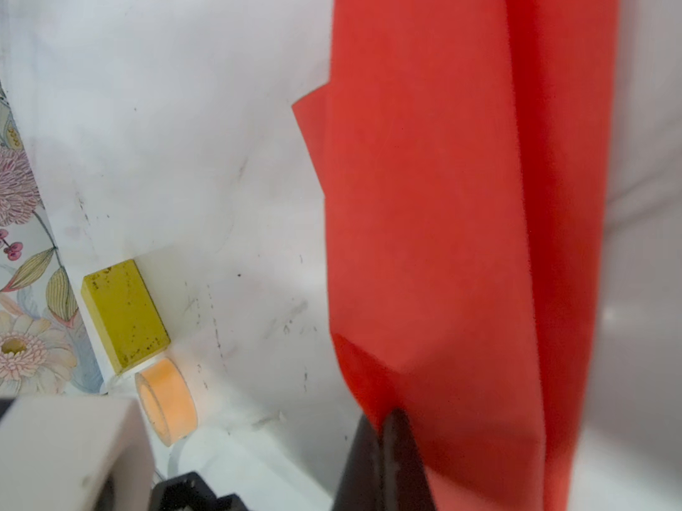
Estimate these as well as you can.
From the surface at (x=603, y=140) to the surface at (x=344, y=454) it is 15 centimeters.
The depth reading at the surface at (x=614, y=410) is 8 centimeters.
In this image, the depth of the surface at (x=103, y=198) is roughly 31 centimeters.
